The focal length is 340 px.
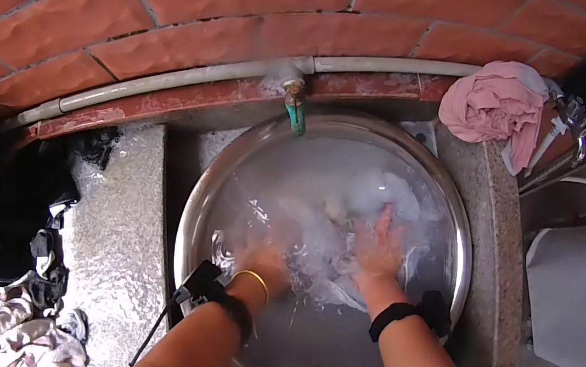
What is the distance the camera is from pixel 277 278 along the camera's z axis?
0.505 metres

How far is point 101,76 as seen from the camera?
38.8cm

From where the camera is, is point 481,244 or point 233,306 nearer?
point 233,306

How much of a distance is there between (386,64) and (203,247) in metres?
0.388

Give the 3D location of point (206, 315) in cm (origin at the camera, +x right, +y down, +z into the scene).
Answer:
(-9.8, 14.8, 35.2)

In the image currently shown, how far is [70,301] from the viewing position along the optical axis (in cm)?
43.1

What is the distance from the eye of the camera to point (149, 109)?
42.8cm

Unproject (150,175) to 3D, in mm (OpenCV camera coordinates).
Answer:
(-222, -16, 496)

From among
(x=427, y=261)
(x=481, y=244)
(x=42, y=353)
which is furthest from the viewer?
(x=427, y=261)

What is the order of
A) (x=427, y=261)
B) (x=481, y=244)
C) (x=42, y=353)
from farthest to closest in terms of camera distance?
1. (x=427, y=261)
2. (x=481, y=244)
3. (x=42, y=353)

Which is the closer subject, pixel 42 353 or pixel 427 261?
pixel 42 353

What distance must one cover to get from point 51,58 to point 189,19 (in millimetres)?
180

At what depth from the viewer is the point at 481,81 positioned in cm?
39.9

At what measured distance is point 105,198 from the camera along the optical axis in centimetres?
48.2

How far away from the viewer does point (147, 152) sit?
50.6cm

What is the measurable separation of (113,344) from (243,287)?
233mm

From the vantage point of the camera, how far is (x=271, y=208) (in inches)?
21.24

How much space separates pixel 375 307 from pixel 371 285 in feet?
0.136

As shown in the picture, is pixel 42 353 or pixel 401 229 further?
pixel 401 229

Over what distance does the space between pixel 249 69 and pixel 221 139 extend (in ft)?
0.694

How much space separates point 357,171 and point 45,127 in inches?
20.25

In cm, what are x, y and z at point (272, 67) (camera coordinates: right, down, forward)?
(-2.5, -15.2, 42.0)

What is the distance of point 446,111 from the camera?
17.74 inches
